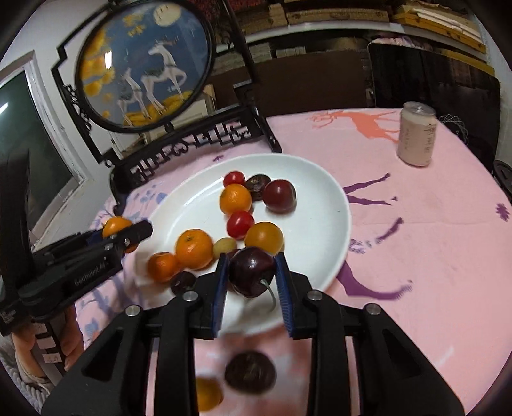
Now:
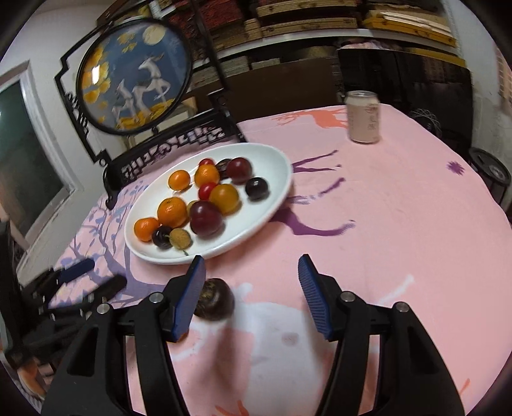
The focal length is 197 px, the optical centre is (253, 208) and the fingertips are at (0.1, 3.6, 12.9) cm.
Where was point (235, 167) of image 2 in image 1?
[275, 194]
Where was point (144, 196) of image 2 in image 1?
[158, 214]
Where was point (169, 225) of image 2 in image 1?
[191, 267]
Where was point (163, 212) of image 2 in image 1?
[183, 251]
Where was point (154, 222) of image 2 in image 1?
[171, 259]
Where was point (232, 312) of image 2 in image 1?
[273, 385]
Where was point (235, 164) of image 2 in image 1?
[275, 190]
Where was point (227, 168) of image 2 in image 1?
[262, 190]
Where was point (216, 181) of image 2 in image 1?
[248, 208]
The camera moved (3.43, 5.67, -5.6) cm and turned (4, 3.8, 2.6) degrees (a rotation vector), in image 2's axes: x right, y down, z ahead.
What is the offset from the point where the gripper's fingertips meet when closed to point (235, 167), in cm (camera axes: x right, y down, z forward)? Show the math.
In image 1: (275, 194)
Lens distortion: small
With the camera's turn undone = (275, 194) rotated by (-4, -3.8, -2.6) degrees = (261, 207)
Parallax in y = 207 - 167 = 40 px
Pixels from centre = 207 - 208 = -1 px
Depth = (focal length · move down - pixels from centre · move ahead) / parallax = (197 · 5.67 - (-1) · (-5.6)) / 40 = (1116.99 - 5.6) / 40 = 1111.39 / 40 = 27.8 cm
Right of the camera = (x - centre x) · depth / focal length = (235 - 253) · 27.8 / 197 = -2.5 cm
Down from the camera = (y - centre y) · depth / focal length = (167 - 208) · 27.8 / 197 = -5.8 cm
Offset = (right, down, depth) - fingertips = (-2.5, -5.8, 27.8) - (0.1, 3.6, 12.9) = (-2.6, -9.4, 14.9) cm
Between the fingers? no
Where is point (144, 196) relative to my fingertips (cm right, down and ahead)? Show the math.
In image 1: (158, 214)
Lens distortion: too large to triangulate
Depth by eye ≈ 30.8 cm
Right of the camera ≈ -19.0 cm
Down from the camera ≈ -2.2 cm
Offset = (right, down, depth) - fingertips = (-19.0, -2.2, 30.8) - (0.1, 3.6, 12.9) = (-19.1, -5.8, 17.9) cm
Between the fingers? no
